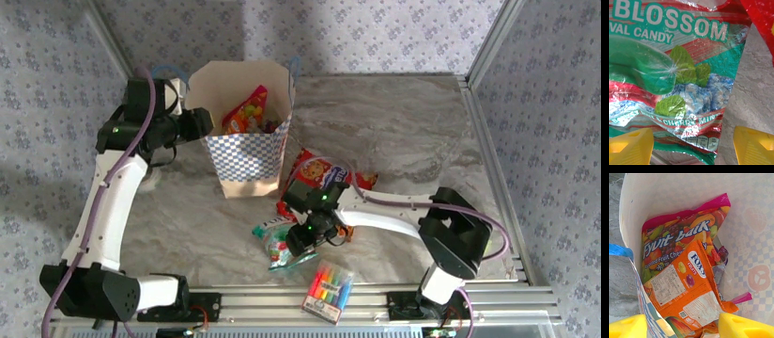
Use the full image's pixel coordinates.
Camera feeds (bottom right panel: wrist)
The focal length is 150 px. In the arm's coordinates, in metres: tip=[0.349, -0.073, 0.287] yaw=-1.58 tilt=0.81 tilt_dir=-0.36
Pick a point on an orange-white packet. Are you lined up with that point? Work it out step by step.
Orange-white packet: at (685, 288)
Where the gripper would land, going straight down: (640, 314)
Offset right in the image: about 0.051 m
Offset up in the image: about 0.040 m
Image right, in the arm's axes = (cos(yaw), sin(yaw)) = (cos(-1.58), sin(-1.58)) = (-0.009, -1.000)
Image up, in the arm's axes = (-sin(yaw), cos(yaw)) = (1.000, -0.009)
Move = offset right * image right + offset up * image up = 0.051 * (-0.009, -1.000) + 0.040 * (1.000, -0.009) = (0.040, -0.051) m
New position = tip + move = (0.349, -0.073) + (0.040, -0.051) = (0.389, -0.124) m
Distance to move = sqrt(0.040^2 + (-0.051)^2) = 0.065 m
Lined up (within 0.02 m)? 0.065 >= 0.02, so no
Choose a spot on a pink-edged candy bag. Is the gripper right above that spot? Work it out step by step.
Pink-edged candy bag: at (670, 234)
Where the gripper would land, going straight down: (640, 314)
Offset right in the image: about 0.034 m
Offset up in the image: about 0.147 m
Image right, in the arm's axes = (cos(yaw), sin(yaw)) = (cos(-1.58), sin(-1.58)) = (-0.009, -1.000)
Image up, in the arm's axes = (-sin(yaw), cos(yaw)) = (1.000, -0.009)
Move = offset right * image right + offset up * image up = 0.034 * (-0.009, -1.000) + 0.147 * (1.000, -0.009) = (0.147, -0.035) m
New position = tip + move = (0.349, -0.073) + (0.147, -0.035) = (0.496, -0.108) m
Distance to move = sqrt(0.147^2 + (-0.035)^2) = 0.151 m
Lined up (within 0.02 m)? 0.151 >= 0.02, so no
